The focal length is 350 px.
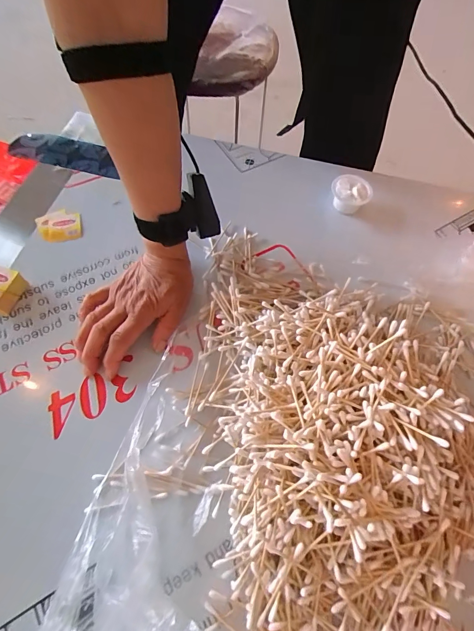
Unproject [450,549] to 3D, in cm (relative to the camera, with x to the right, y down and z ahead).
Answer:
(17.5, 19.2, 28.7)

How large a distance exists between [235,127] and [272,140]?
55.1cm

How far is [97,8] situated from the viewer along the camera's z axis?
0.758ft

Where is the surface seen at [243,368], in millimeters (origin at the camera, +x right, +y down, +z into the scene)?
(7, 54, 360)

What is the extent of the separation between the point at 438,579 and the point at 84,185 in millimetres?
564

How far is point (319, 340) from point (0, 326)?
344mm

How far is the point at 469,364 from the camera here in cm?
38.9

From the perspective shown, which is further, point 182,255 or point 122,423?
point 122,423

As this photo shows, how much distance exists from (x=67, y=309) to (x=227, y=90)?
1.771ft

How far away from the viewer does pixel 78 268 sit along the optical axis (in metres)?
0.42

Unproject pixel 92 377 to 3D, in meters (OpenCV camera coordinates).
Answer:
(-0.151, 0.065, 0.366)

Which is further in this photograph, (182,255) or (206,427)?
(182,255)

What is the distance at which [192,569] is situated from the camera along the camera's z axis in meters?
0.29

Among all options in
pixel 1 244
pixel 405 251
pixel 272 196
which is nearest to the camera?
pixel 1 244

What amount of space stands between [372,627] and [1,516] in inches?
16.54

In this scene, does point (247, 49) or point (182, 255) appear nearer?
point (182, 255)

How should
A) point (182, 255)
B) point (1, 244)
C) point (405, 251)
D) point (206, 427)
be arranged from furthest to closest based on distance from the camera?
point (405, 251) > point (1, 244) > point (182, 255) > point (206, 427)

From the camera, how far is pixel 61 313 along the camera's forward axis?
0.40 m

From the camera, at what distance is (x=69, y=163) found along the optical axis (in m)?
0.51

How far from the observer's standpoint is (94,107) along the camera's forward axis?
29.1 centimetres

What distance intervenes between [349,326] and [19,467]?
431mm

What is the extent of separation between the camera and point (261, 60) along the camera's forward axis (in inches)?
27.39

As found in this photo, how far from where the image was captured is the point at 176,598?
0.28 m
